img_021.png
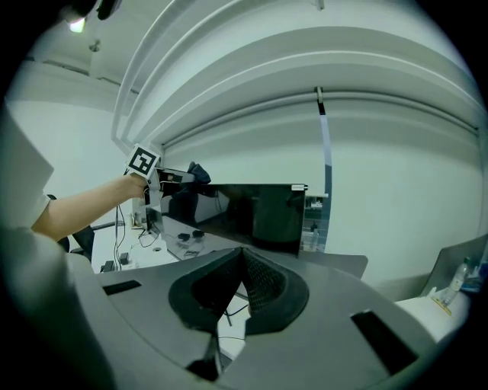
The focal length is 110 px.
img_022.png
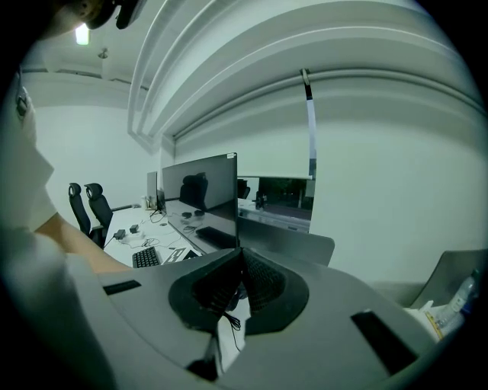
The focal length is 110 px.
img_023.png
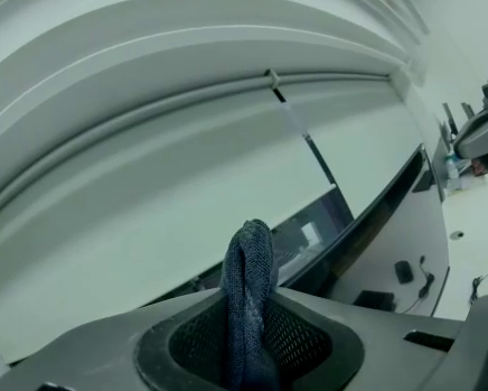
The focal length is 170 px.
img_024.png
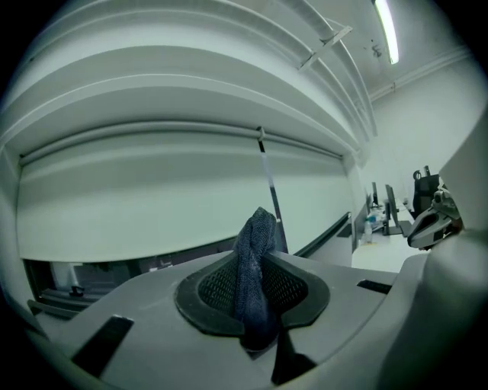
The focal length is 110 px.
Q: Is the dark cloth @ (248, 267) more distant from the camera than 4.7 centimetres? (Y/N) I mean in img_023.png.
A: Y
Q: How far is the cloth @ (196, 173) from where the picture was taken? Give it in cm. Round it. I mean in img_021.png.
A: That's 34 centimetres.
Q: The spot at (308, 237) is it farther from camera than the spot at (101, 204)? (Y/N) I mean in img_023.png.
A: Y
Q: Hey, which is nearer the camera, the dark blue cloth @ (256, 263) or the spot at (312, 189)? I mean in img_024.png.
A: The dark blue cloth @ (256, 263) is closer to the camera.
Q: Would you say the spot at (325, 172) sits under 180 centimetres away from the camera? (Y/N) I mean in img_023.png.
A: Y
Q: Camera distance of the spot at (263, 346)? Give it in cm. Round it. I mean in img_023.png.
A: That's 8 centimetres.
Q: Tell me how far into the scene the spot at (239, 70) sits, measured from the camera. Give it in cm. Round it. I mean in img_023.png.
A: 64 centimetres or so.
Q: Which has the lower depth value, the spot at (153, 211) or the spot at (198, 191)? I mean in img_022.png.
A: the spot at (198, 191)
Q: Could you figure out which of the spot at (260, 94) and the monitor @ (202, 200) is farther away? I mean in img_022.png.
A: The spot at (260, 94) sits farther back.
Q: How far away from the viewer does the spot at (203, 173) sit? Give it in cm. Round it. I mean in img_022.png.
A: Approximately 34 centimetres.
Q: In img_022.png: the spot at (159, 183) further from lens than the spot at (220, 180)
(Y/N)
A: Y
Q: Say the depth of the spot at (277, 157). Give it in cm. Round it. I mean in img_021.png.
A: It's about 65 centimetres away.
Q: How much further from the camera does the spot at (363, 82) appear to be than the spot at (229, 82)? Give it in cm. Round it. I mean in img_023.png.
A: Around 46 centimetres deeper.
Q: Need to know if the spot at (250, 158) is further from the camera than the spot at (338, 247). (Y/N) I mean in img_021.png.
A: Y
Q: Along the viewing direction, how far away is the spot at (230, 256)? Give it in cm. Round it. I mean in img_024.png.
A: 9 centimetres.
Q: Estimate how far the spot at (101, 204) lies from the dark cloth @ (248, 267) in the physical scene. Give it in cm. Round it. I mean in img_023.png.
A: Estimated: 58 centimetres.
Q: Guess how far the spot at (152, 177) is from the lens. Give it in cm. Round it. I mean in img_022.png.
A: It's 105 centimetres away.
